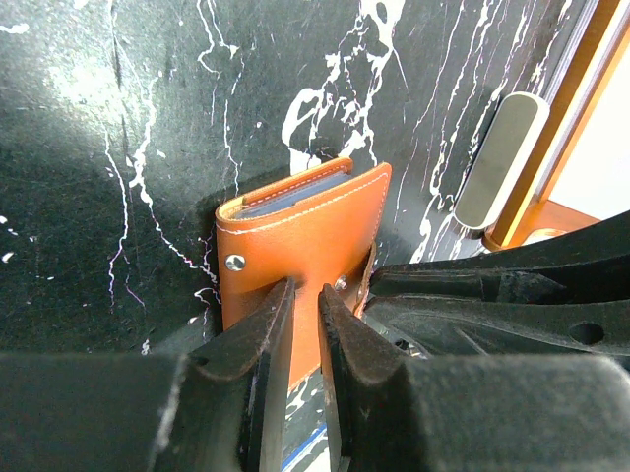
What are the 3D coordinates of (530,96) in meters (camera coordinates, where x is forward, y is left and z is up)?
(0.268, -0.156, 0.100)

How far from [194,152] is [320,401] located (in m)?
0.25

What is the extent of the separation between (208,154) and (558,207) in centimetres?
57.6

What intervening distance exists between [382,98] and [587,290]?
114 mm

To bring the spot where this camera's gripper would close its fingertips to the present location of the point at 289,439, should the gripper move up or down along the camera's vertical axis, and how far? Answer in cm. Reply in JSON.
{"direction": "down", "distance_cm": 13.2}

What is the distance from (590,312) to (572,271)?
0.071 ft

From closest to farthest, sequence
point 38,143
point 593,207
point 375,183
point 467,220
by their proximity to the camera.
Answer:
point 38,143, point 375,183, point 467,220, point 593,207

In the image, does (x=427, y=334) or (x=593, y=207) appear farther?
(x=593, y=207)

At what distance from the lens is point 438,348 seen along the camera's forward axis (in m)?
0.17

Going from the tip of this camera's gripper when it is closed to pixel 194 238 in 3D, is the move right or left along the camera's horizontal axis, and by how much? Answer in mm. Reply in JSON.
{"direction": "left", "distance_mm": 34}

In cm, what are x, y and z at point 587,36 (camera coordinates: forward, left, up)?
(32.8, -24.0, 17.4)

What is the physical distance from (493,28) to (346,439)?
0.23m

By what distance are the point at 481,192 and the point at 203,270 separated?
245mm

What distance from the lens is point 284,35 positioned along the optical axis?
11.1cm

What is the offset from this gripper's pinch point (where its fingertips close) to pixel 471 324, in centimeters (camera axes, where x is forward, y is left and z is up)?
(0.3, -6.6, -1.5)

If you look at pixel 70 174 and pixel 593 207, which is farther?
pixel 593 207

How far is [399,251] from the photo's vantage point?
26.9 cm

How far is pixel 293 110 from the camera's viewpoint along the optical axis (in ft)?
0.42

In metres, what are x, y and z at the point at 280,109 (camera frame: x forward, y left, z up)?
(0.123, 0.009, 0.041)

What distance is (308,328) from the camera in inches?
6.75

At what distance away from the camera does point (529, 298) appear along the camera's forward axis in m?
0.16

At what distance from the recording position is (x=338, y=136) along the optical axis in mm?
152

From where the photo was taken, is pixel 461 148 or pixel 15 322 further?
pixel 461 148

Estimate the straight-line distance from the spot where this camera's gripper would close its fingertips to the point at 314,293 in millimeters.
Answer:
13

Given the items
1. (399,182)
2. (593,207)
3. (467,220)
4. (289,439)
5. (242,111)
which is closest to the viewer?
(242,111)

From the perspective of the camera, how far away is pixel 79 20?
73 mm

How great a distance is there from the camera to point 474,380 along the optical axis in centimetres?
3.2
